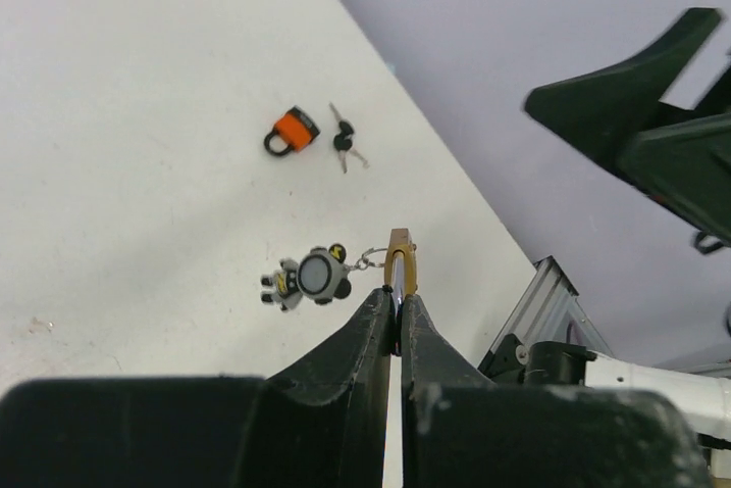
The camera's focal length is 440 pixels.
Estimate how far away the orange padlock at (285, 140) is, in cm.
56.5
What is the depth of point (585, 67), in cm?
62.4
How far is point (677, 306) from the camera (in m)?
0.735
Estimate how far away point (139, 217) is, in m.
0.420
